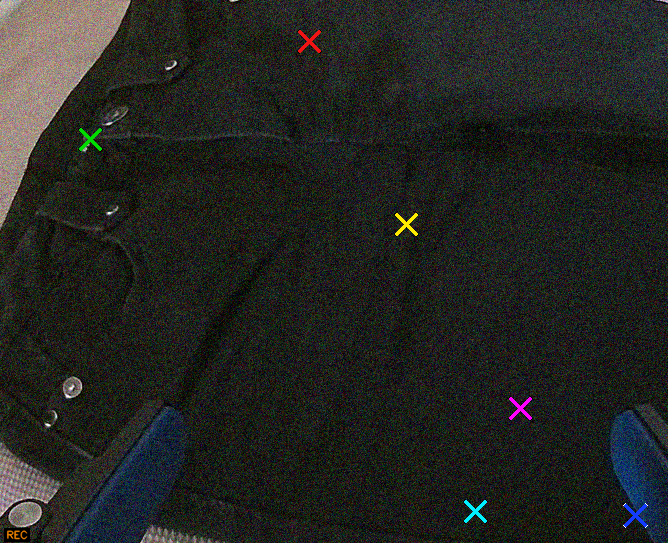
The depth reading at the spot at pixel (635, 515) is 161 mm.
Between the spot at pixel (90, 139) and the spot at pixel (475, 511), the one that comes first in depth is the spot at pixel (475, 511).
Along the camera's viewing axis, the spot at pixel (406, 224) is 242 mm out.
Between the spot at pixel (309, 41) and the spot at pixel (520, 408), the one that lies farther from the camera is the spot at pixel (309, 41).
